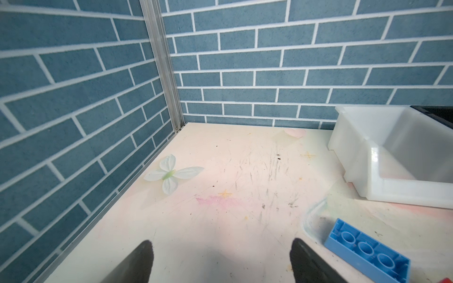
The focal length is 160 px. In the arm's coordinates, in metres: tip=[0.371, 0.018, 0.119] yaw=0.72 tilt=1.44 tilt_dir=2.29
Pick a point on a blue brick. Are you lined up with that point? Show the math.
Blue brick: at (367, 249)
Going straight down, the gripper lands: below the image
Gap right in the image ≈ 0.161 m
Gap up in the image ≈ 0.037 m
Image right, in the arm's axes = (cos(yaw), sin(yaw)) = (cos(0.72), sin(0.72)) = (0.752, 0.659)
Image up, in the arm's axes = (-sin(yaw), cos(yaw)) = (-0.659, 0.752)
Move = gap right * image right + gap up * image up = 0.161 * (0.752, 0.659) + 0.037 * (-0.659, 0.752) = (0.097, 0.134) m
Target = tip + move = (0.371, 0.018) + (0.097, 0.134) = (0.468, 0.152) m
Distance to move = sqrt(0.097^2 + 0.134^2) = 0.165 m
Lined up (within 0.02 m)? 0.165 >= 0.02, so no
